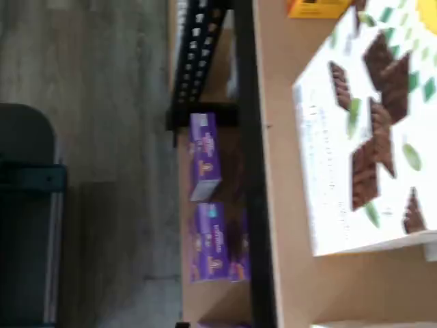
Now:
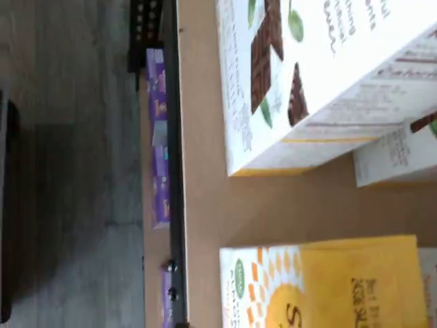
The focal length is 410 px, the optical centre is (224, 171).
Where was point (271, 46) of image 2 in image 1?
[380, 163]
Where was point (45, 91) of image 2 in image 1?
[90, 151]
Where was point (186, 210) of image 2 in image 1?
[281, 288]
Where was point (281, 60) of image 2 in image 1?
[393, 178]
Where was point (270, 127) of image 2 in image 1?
[377, 227]
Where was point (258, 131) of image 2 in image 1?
[360, 227]
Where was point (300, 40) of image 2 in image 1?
[417, 169]
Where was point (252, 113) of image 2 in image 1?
[353, 210]
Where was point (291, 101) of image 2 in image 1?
[406, 214]
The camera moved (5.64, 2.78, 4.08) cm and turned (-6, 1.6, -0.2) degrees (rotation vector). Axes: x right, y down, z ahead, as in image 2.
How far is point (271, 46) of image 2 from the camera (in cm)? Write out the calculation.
In image 1: (380, 163)
Lens distortion: small
Corrected for the turn = (380, 163) rotated by (6, -1.6, 0.2) degrees = (368, 121)
Shift in x = 368 − 271 = 97 px
Pixels from centre = 368 − 224 = 144 px
Depth = (focal length × move right − pixels from centre × move ahead) / shift = (410 × 5.64 − 144 × 4.08) / 97 = (2312.4 − 587.52) / 97 = 1724.88 / 97 = 17.8 cm
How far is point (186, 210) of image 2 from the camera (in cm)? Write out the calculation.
In image 1: (281, 288)
Lens distortion: small
Corrected for the turn = (281, 288) rotated by (6, -1.6, 0.2) degrees = (268, 243)
Shift in x = 268 − 186 = 82 px
Pixels from centre = 268 − 224 = 44 px
Depth = (focal length × move right − pixels from centre × move ahead) / shift = (410 × 5.64 − 44 × 4.08) / 82 = (2312.4 − 179.52) / 82 = 2132.88 / 82 = 26.0 cm
